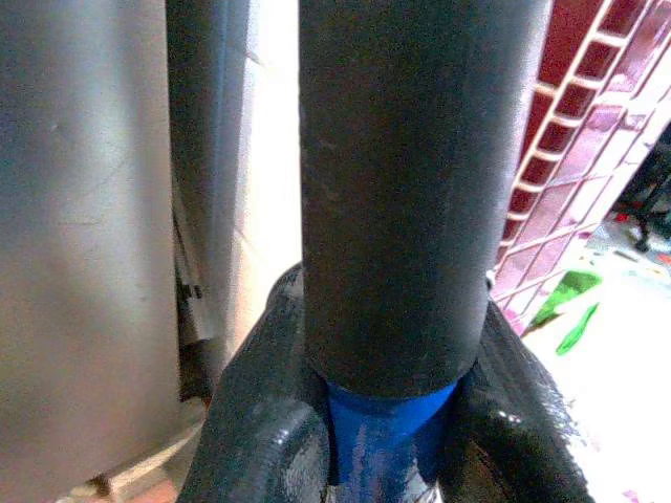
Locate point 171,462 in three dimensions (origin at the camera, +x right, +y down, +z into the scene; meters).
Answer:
(-0.294, 0.388, 0.759)

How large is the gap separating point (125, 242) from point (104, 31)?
0.704ft

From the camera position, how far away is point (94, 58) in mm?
350

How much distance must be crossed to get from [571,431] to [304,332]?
39 mm

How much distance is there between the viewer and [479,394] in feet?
0.196

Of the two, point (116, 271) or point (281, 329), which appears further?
point (116, 271)

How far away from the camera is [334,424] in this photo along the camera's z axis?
65 millimetres

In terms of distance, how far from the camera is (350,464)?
0.068m

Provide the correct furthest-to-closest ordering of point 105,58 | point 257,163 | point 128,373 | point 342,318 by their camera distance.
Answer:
point 128,373 > point 257,163 > point 105,58 > point 342,318

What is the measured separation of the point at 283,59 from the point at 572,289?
681 millimetres

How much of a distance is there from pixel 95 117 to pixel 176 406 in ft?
1.678

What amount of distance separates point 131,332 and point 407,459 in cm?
56.2

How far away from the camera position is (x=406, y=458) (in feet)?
0.217

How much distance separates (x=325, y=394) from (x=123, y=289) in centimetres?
50.8

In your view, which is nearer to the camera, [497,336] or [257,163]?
[497,336]

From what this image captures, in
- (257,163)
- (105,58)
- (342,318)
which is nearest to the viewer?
(342,318)

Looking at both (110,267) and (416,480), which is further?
(110,267)

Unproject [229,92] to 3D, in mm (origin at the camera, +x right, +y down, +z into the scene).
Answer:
(-121, -174, 482)

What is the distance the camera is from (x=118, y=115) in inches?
15.24

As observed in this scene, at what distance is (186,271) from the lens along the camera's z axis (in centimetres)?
75.9

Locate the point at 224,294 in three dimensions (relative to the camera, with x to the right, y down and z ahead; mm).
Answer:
(-172, 76, 659)

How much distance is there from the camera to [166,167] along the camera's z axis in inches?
17.57

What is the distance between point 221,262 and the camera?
63.3 centimetres
